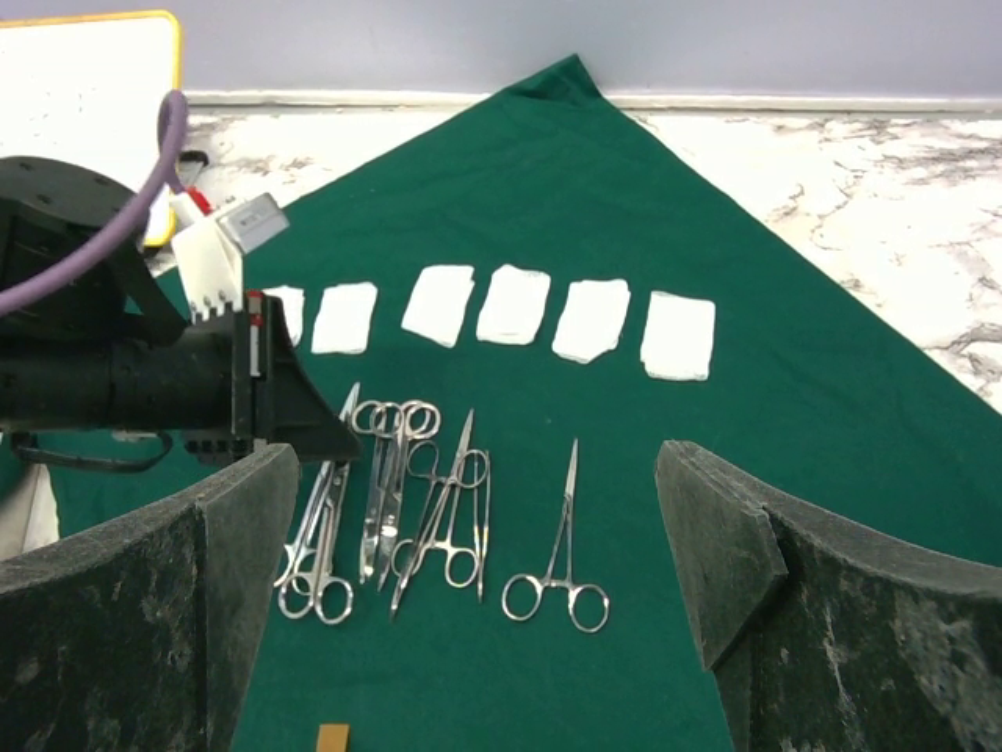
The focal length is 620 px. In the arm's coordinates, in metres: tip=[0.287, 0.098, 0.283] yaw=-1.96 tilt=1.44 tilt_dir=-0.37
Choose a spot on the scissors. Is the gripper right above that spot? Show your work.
Scissors: at (548, 580)
Going straight down, the gripper lands at: (562, 637)
Error right in the picture ≈ -0.006 m
Error up in the picture ≈ 0.034 m
Picture right, in the arm's axes = (cos(yaw), sin(yaw)) = (cos(-1.96), sin(-1.96)) = (-0.379, -0.925)
Picture up, in the arm's axes = (-sin(yaw), cos(yaw)) = (0.925, -0.379)
Move = error right * picture right + error up * picture up = -0.006 * (-0.379, -0.925) + 0.034 * (0.925, -0.379) = (0.034, -0.007) m
Goal = tip + move = (0.287, 0.098) + (0.034, -0.007) = (0.321, 0.091) m
Length of the move = sqrt(0.034^2 + (-0.007)^2) = 0.035 m
Lined up (within 0.02 m)? 0.035 >= 0.02, so no
